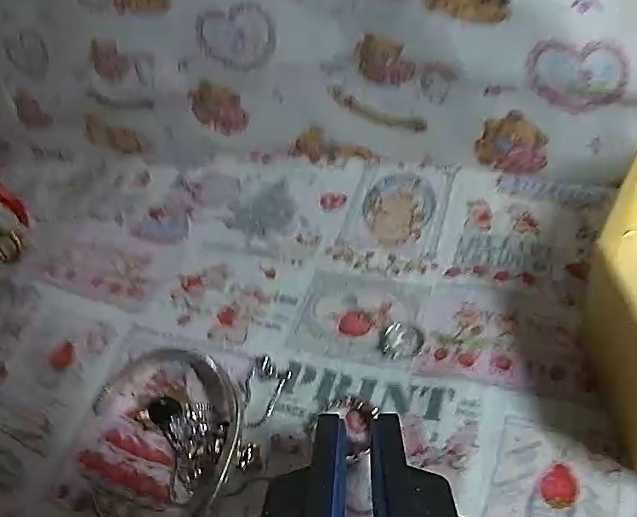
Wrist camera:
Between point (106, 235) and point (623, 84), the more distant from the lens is point (106, 235).
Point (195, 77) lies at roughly 9 in from the camera.
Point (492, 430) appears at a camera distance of 5 in.
